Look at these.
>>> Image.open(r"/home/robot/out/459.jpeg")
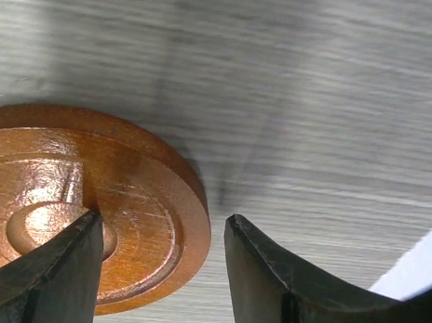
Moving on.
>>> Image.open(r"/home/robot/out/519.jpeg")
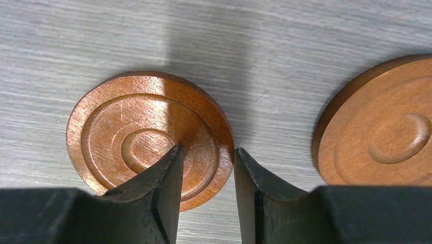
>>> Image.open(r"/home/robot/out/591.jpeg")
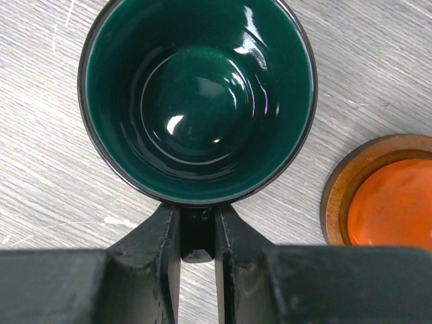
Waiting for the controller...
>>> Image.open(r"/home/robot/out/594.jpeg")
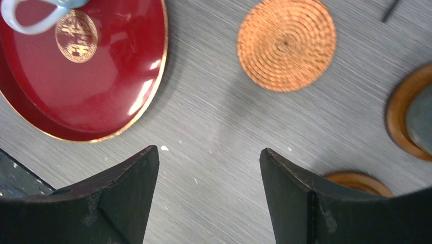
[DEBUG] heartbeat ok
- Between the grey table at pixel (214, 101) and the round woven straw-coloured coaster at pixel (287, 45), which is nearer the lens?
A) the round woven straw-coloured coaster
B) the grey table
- A)
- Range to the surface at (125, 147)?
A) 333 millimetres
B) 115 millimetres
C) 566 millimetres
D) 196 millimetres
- A)
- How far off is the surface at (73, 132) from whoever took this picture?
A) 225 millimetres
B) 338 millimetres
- B)
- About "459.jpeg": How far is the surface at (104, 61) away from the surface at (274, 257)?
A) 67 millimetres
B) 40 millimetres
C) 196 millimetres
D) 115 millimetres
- A)
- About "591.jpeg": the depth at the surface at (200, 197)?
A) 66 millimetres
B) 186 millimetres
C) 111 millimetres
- C)
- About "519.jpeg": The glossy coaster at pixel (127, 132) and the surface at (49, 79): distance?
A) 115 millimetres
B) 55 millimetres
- B)
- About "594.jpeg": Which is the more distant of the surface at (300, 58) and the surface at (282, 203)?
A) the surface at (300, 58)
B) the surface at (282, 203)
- A)
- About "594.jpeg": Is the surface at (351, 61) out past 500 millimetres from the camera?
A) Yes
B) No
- B)
